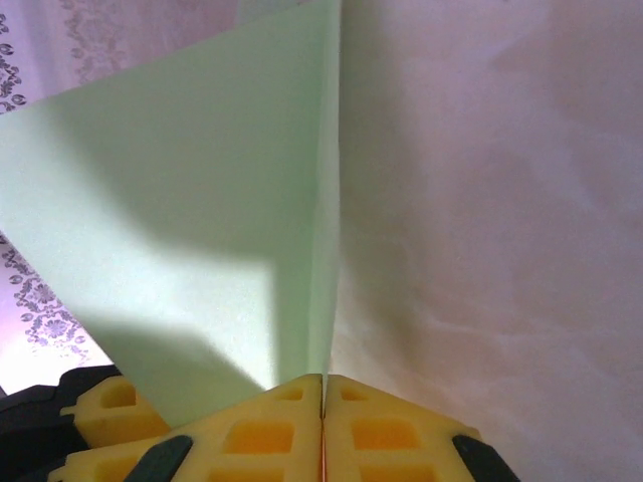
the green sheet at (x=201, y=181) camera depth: 0.088 meters
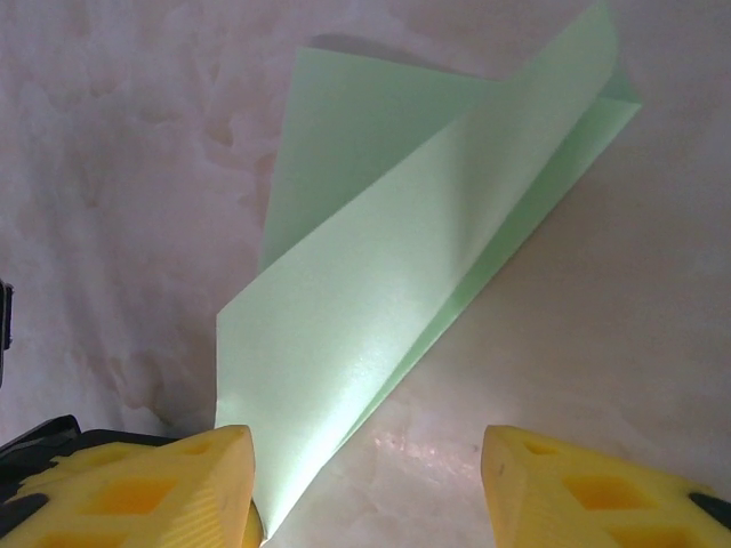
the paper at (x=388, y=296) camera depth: 0.111 meters
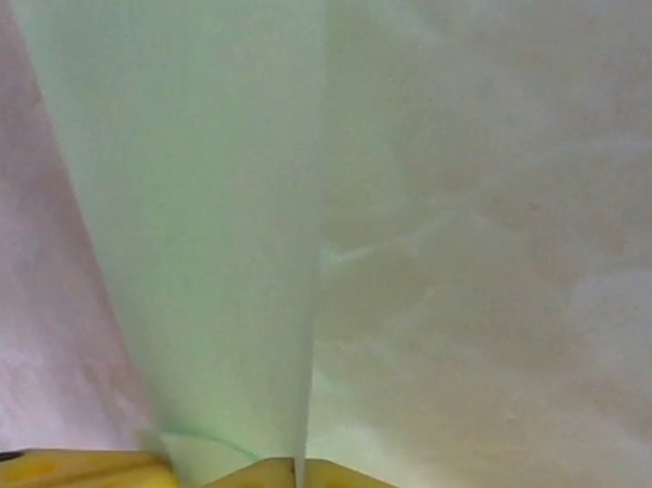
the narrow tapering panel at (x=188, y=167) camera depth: 0.115 meters
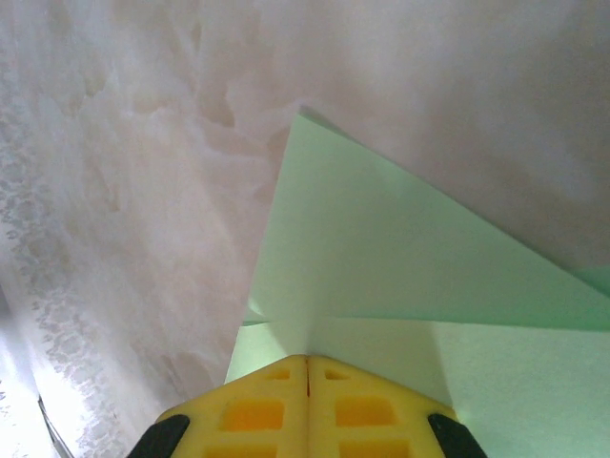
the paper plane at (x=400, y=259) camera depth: 0.067 meters
